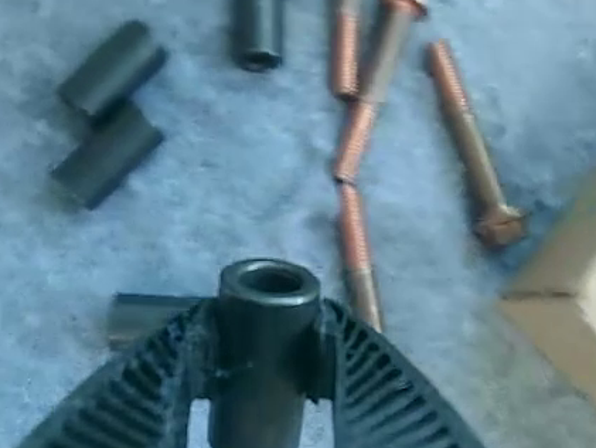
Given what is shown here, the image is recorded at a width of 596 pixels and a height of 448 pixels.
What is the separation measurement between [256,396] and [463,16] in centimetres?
17.5

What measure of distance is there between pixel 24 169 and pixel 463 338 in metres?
0.15

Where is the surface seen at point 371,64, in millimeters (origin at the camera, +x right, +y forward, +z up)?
(26, 221, 56)

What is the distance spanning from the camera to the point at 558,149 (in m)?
0.23

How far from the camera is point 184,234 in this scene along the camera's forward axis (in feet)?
0.69

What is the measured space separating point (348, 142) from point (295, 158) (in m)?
0.02

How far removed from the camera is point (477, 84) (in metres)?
0.23

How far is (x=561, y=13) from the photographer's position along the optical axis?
24.2cm

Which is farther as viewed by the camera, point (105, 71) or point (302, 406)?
point (105, 71)

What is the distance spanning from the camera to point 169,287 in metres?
0.21

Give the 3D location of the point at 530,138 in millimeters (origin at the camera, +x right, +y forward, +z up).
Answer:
(85, 232, 31)

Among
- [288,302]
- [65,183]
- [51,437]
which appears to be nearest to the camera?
[51,437]

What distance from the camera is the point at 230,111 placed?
21.9cm

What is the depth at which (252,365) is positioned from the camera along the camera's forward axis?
0.12 metres

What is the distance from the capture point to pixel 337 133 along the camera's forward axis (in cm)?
22.3

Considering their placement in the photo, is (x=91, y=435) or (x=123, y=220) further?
(x=123, y=220)

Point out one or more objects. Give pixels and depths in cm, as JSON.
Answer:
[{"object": "sleeve", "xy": [262, 404], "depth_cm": 12.0}]
